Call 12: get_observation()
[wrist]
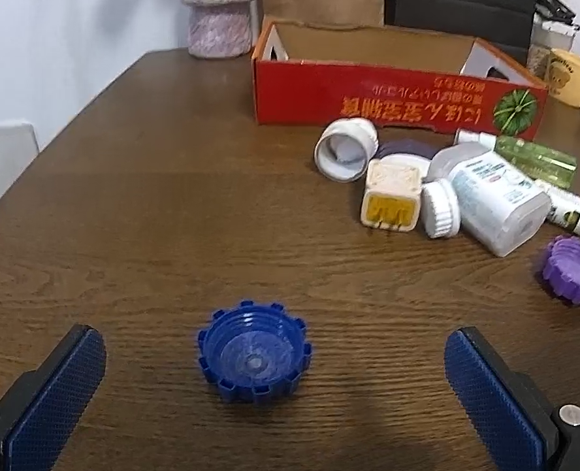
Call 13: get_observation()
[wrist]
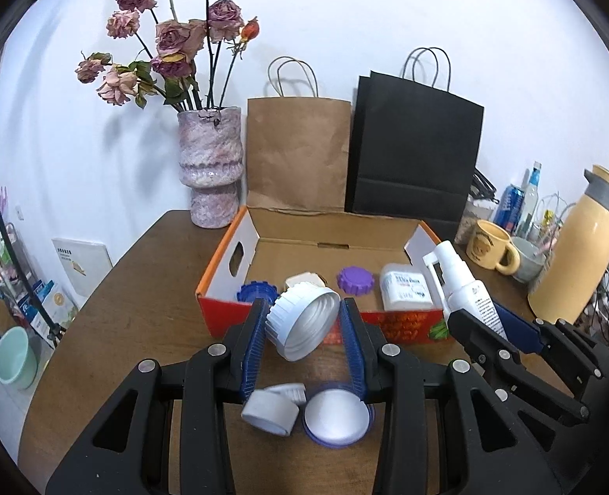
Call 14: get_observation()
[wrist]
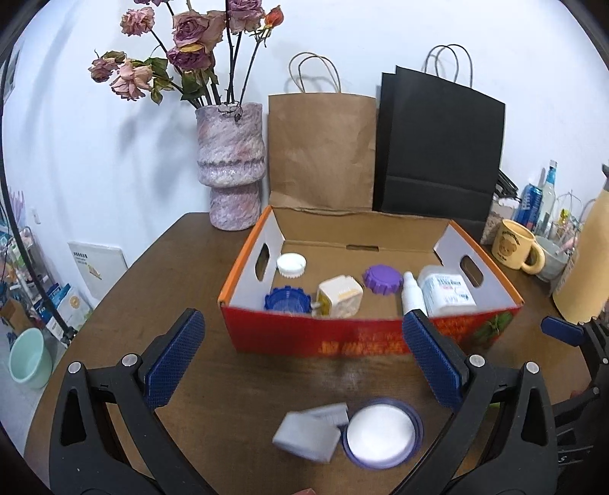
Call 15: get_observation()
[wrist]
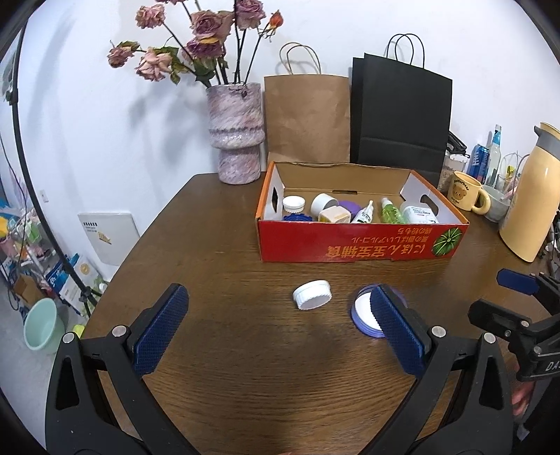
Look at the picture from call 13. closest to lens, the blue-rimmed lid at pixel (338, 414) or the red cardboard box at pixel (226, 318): blue-rimmed lid
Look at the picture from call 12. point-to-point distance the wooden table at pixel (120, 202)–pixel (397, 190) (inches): 8.3
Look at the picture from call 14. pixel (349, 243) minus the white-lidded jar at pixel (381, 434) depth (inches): 10.4
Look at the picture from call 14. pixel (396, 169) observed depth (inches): 14.3
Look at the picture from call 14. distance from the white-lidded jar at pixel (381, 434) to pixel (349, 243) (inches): 12.1
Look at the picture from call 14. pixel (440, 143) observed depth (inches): 13.1
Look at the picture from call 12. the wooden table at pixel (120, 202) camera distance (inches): 11.8
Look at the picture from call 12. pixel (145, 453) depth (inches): 6.2
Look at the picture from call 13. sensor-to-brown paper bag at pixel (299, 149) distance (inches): 16.9
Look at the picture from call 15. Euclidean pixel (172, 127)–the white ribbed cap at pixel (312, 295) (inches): 23.2
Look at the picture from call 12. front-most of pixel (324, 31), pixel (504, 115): pixel (504, 115)
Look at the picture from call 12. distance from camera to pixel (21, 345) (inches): 7.5
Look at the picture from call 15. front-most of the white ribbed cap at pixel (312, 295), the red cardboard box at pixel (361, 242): white ribbed cap
